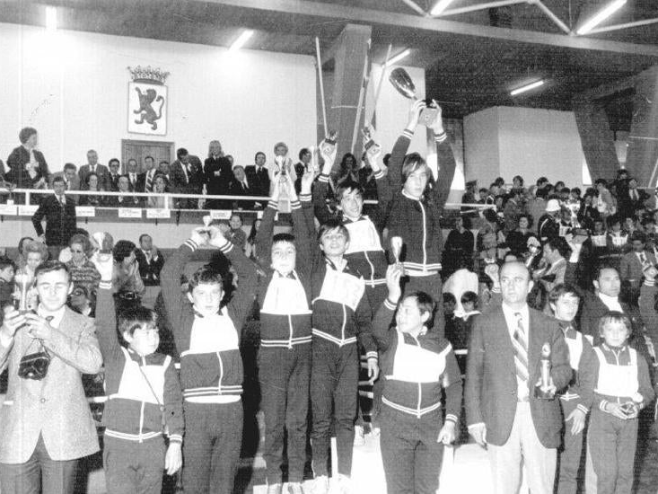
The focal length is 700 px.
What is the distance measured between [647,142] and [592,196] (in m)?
3.72

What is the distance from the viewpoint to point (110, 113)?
1474cm

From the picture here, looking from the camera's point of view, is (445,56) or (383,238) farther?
(445,56)

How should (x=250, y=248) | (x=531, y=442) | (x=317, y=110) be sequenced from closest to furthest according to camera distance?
(x=531, y=442) → (x=250, y=248) → (x=317, y=110)

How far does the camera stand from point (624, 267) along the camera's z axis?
837 cm

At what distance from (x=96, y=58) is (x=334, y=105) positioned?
520 cm

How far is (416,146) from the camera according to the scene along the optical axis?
16581 mm

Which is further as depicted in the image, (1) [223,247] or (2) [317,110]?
(2) [317,110]

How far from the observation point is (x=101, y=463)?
4.98 m

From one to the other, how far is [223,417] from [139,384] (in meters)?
0.50

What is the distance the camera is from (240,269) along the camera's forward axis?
169 inches

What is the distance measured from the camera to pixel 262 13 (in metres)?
12.5

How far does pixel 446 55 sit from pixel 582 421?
39.8 feet

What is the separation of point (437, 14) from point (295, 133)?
14.0 feet

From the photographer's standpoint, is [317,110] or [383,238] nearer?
[383,238]

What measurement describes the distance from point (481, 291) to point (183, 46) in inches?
372

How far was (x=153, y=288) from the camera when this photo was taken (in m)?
9.84

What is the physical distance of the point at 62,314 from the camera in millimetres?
3534

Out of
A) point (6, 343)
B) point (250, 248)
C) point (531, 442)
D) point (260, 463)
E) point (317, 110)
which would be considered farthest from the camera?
point (317, 110)

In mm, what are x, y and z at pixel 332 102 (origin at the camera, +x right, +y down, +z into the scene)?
(68, -2809, 13675)

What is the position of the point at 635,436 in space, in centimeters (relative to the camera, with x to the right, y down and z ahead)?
(201, 124, 465)

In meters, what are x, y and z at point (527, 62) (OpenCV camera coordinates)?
(4.59, -4.28, 16.32)

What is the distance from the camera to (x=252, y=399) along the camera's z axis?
216 inches
